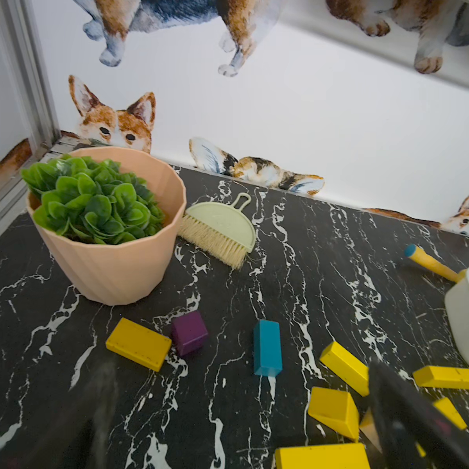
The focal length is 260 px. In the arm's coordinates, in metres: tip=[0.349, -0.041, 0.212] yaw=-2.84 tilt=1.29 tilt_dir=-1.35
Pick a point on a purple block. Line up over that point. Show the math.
Purple block: at (190, 331)
Where the gripper would land: (180, 462)
Gap right in the picture ≈ -0.010 m (as if seen from straight overhead; perspective puts the point's pixel right of the landing spot)
Gap up in the picture ≈ 0.096 m
Picture right, in the arm's axes = (cos(yaw), sin(yaw)) = (cos(-2.84), sin(-2.84)) = (-0.955, -0.297)
Picture up, in the arm's axes = (-sin(yaw), cos(yaw)) = (0.297, -0.955)
Move = gap right · picture right + gap up · picture up = -0.010 · (-0.955, -0.297) + 0.096 · (0.297, -0.955) = (0.038, -0.089) m
Goal = tip + move = (0.349, -0.041) + (0.038, -0.089) = (0.387, -0.130) m
Distance to move = √(0.038² + (-0.089)²) = 0.097 m
Already lined up (within 0.02 m)? 0.097 ≥ 0.02, so no
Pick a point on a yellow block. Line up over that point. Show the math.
Yellow block: at (132, 341)
Where the gripper would land: (180, 462)
Gap right in the picture ≈ -0.065 m
Gap up in the picture ≈ 0.087 m
Picture right, in the arm's axes = (cos(yaw), sin(yaw)) = (cos(-2.84), sin(-2.84)) = (-0.955, -0.297)
Picture up, in the arm's axes = (-sin(yaw), cos(yaw)) = (0.297, -0.955)
Move = gap right · picture right + gap up · picture up = -0.065 · (-0.955, -0.297) + 0.087 · (0.297, -0.955) = (0.088, -0.064) m
Goal = tip + move = (0.349, -0.041) + (0.088, -0.064) = (0.437, -0.105) m
Distance to move = √(0.088² + (-0.064)²) = 0.109 m
Already lined up (within 0.02 m)? 0.109 ≥ 0.02, so no
